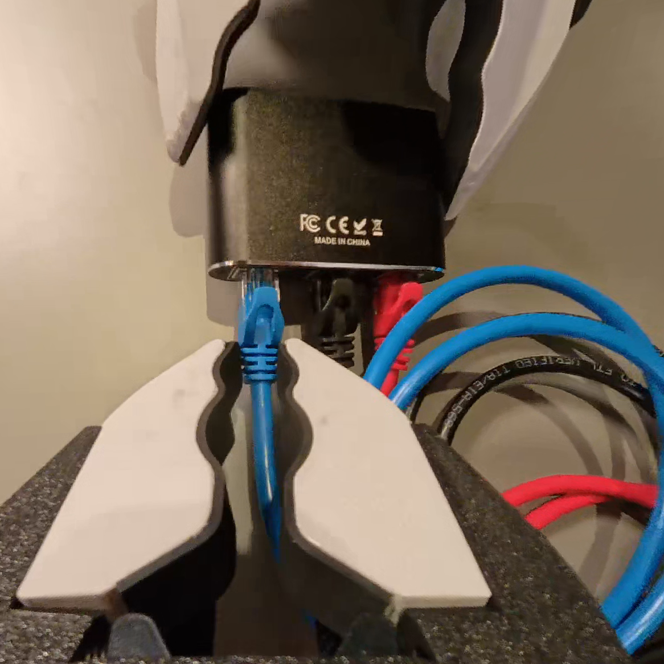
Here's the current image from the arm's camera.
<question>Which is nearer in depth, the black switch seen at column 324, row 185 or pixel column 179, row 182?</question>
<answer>the black switch seen at column 324, row 185</answer>
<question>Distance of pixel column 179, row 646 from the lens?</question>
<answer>0.126 m</answer>
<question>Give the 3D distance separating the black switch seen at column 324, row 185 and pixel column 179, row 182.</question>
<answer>0.060 m</answer>
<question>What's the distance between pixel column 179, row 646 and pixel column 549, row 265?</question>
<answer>0.195 m</answer>
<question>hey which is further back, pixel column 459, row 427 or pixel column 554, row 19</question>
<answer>pixel column 459, row 427</answer>
